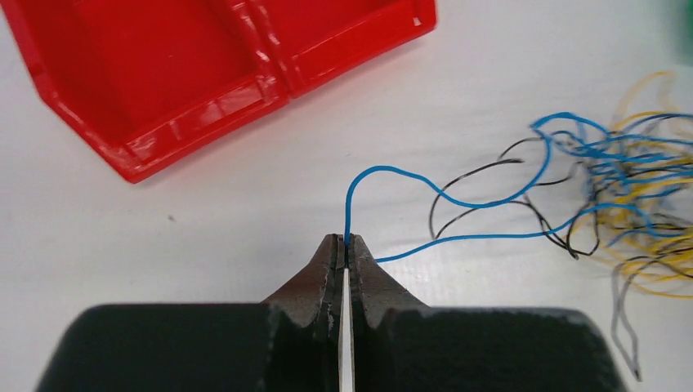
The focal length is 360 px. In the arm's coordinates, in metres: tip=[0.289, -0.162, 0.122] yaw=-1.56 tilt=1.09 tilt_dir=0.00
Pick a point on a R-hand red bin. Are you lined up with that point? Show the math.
R-hand red bin: pixel (157, 73)
Spot straight below the gripper: (345, 257)
Error right in the picture ~ -0.148 m
Error up in the picture ~ 0.140 m
Picture right, in the arm's axes = (cos(yaw), sin(yaw)) = (cos(-1.56), sin(-1.56)) = (0.011, -1.000)
Picture up, in the arm's axes = (-sin(yaw), cos(yaw)) = (1.000, 0.011)
Move = error right * picture right + error up * picture up = -0.148 * (0.011, -1.000) + 0.140 * (1.000, 0.011) = (0.138, 0.150) m
Target = tip + move = (0.289, -0.162) + (0.138, 0.150) = (0.427, -0.012) m
Length of the move = sqrt(0.138**2 + 0.150**2) = 0.204 m
Lined up (within 0.02 m)? 0.204 >= 0.02, so no
